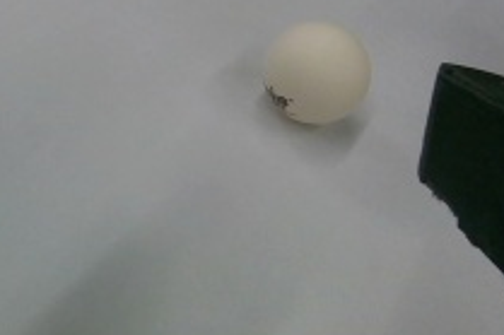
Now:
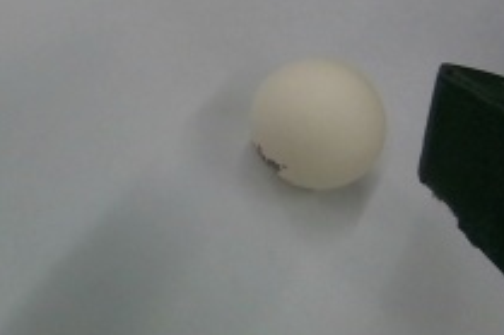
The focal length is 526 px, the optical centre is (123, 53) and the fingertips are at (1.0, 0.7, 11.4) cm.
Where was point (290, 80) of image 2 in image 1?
[296, 35]
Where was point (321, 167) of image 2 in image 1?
[322, 104]
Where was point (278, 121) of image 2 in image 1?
[287, 64]
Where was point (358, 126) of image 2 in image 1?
[351, 72]
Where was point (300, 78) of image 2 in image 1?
[304, 33]
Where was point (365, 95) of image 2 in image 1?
[356, 50]
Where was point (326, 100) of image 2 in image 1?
[325, 48]
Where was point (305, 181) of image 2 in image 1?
[307, 117]
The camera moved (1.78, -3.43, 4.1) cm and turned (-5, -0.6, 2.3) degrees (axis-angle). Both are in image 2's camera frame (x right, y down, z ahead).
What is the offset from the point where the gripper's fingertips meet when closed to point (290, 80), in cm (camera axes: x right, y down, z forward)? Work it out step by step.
Match in image 1: (296, 35)
Lens distortion: small
With the camera's turn undone = (296, 35) rotated by (5, 0.6, -2.3) degrees = (302, -18)
Shift in y = -18 - 80 = -98 px
Pixels from centre = -18 - 53 = -71 px
Depth = (focal length * move down - pixels from centre * move ahead) / shift = (526 * (-3.43) - (-71) * 4.1) / (-98) = (-1804.18 - (-291.1)) / (-98) = -1513.08 / (-98) = 15.4 cm
Right of the camera = (x - centre x) * depth / focal length = (290 - 123) * 15.4 / 526 = 4.9 cm
Down from the camera = (y - centre y) * depth / focal length = (80 - 53) * 15.4 / 526 = 0.8 cm
From the fingertips = (right, down, depth) - fingertips = (4.9, 0.8, 15.4) - (1.0, 0.7, 11.4) = (3.9, 0.1, 4.0) cm
Between the fingers? no
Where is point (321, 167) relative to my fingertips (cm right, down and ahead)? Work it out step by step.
Match in image 1: (322, 104)
Lens distortion: small
With the camera's turn undone = (322, 104) rotated by (5, 0.6, -2.3) degrees = (328, 50)
Shift in y = 50 - 167 = -117 px
Pixels from centre = 50 - 53 = -3 px
Depth = (focal length * move down - pixels from centre * move ahead) / shift = (526 * (-3.43) - (-3) * 4.1) / (-117) = (-1804.18 - (-12.3)) / (-117) = -1791.88 / (-117) = 15.3 cm
Right of the camera = (x - centre x) * depth / focal length = (321 - 123) * 15.3 / 526 = 5.8 cm
Down from the camera = (y - centre y) * depth / focal length = (167 - 53) * 15.3 / 526 = 3.3 cm
From the fingertips = (right, down, depth) - fingertips = (5.8, 3.3, 15.3) - (1.0, 0.7, 11.4) = (4.8, 2.6, 3.9) cm
Between the fingers? no
